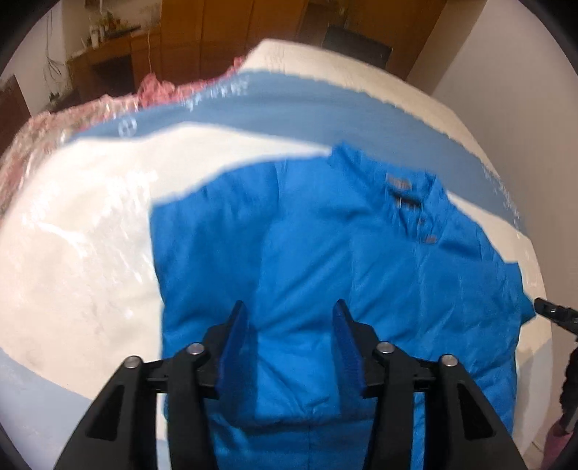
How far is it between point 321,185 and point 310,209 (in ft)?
0.109

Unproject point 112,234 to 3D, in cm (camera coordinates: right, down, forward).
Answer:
(-17.5, -0.4, 17.3)

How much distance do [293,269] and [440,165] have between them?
413 mm

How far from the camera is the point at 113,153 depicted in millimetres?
228

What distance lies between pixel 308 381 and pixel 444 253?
8.86 inches

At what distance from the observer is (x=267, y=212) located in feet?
0.644

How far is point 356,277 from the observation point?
182 mm

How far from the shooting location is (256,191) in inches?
8.05

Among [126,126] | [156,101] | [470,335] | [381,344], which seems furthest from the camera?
[156,101]

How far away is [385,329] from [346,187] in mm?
148

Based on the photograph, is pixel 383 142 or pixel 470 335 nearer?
pixel 470 335

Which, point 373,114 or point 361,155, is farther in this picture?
point 373,114

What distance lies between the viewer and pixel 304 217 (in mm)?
205

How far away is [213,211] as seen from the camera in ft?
0.559

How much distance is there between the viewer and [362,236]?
0.207 m

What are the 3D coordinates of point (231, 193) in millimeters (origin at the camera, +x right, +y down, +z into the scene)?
(-51, -37, 194)

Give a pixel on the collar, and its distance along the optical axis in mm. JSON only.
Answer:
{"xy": [403, 192], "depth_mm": 273}

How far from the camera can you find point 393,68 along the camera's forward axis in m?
1.749
